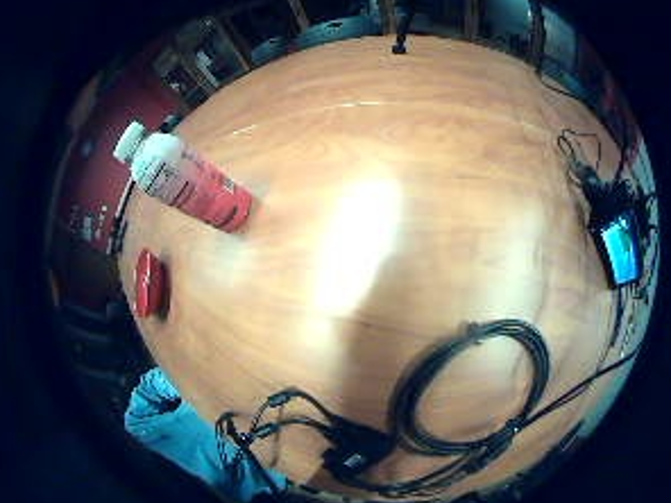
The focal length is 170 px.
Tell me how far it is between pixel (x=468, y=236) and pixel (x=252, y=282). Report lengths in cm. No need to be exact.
24
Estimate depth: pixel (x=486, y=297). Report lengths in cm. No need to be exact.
12
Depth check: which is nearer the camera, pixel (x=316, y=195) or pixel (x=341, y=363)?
pixel (x=341, y=363)
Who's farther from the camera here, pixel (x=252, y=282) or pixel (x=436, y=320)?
pixel (x=252, y=282)
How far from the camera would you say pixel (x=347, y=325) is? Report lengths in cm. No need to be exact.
15
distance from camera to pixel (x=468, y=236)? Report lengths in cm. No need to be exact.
13
